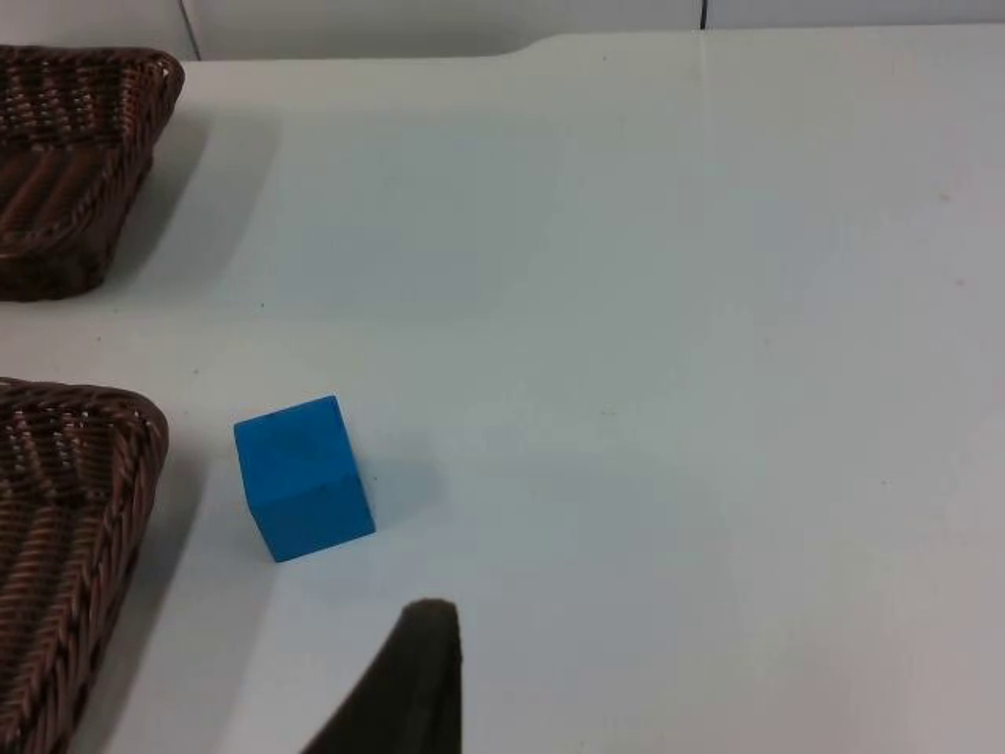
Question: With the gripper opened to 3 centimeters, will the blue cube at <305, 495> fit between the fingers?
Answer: No

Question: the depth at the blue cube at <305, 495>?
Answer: 41.6 centimeters

